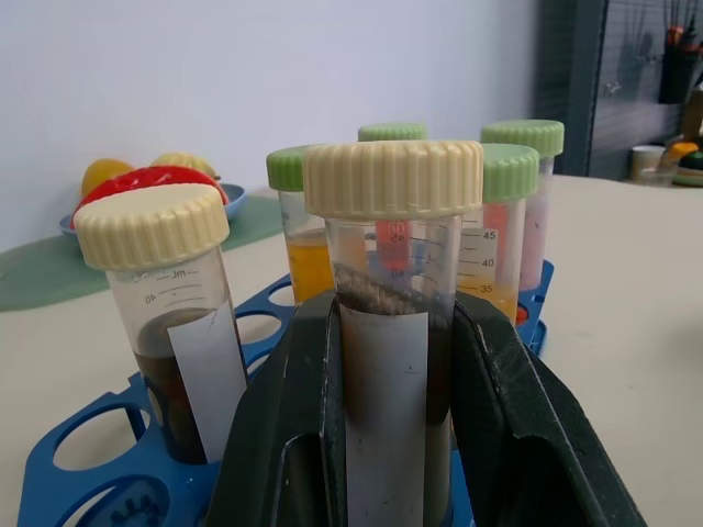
Please give distance of the surface at x=44, y=239 from the surface at x=357, y=444. In mm, please. Digits only.
547

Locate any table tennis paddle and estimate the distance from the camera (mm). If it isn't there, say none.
none

Report the point-to-point distance between the dark tube seen at x=385, y=329 and the surface at x=171, y=190. In mm, please. Digits only. If it isn't there, say none.
73

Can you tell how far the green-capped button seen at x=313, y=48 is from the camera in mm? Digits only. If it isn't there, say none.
none

